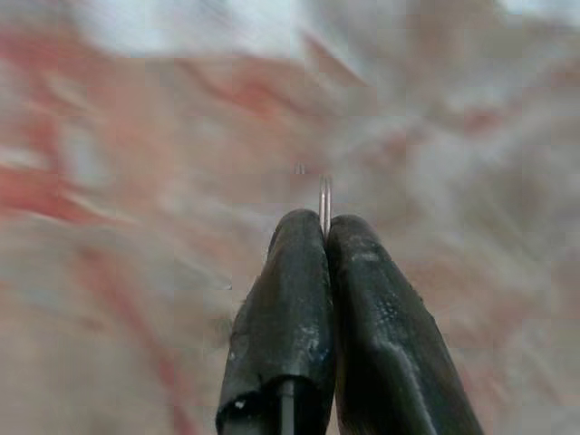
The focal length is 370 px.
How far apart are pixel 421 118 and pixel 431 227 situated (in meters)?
0.097

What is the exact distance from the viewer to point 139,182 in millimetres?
209

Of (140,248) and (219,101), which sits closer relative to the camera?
(219,101)

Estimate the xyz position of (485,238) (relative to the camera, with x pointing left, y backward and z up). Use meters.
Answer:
(-0.179, -0.325, -0.030)

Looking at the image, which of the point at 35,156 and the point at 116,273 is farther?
the point at 116,273

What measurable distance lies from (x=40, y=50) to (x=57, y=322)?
0.170m

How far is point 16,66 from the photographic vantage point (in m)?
0.166

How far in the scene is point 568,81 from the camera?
0.263 metres

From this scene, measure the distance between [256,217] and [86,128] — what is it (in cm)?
11.0

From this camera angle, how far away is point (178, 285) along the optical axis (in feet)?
0.825

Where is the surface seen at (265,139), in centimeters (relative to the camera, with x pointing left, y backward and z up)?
(1.2, -21.6, 4.0)

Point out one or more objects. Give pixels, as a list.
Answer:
- key (324, 193)

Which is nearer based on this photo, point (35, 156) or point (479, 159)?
point (35, 156)

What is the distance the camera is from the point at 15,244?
20.7 centimetres

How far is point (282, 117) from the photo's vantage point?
0.212 m

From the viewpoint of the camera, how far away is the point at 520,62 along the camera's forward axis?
242 mm

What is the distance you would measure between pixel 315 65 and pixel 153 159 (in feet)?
0.342

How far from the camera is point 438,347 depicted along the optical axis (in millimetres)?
59
